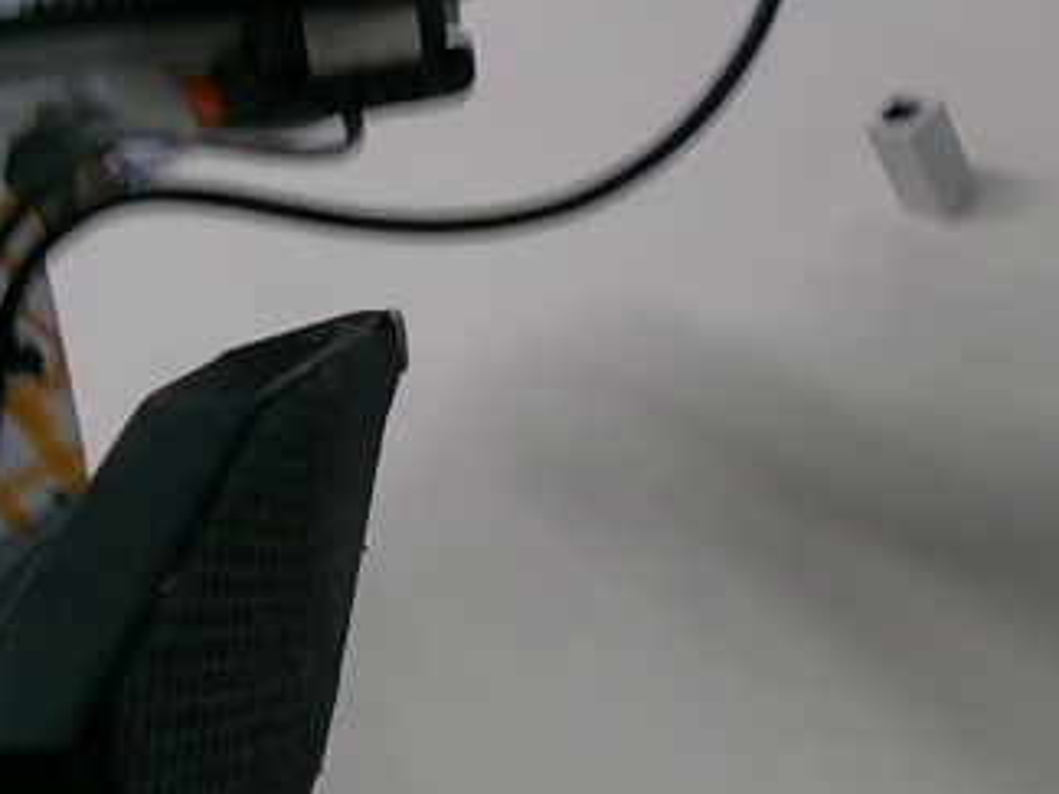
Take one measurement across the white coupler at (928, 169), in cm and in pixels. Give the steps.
Physical size ≈ 4.2 cm
Edges: (894, 95), (950, 217)
Size in the image = √((950 - 894)² + (217 - 95)²) = 134 px
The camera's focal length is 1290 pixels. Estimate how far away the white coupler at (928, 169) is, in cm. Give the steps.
Distance = focal length · physical size / size in the image = 1290 · 4.2 / 134 = 40.4 cm
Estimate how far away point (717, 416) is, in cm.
36.0
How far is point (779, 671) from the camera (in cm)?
28.8
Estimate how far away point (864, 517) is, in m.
0.314
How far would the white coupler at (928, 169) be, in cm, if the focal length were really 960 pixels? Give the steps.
Distance = focal length · physical size / size in the image = 960 · 4.2 / 134 = 30.1 cm
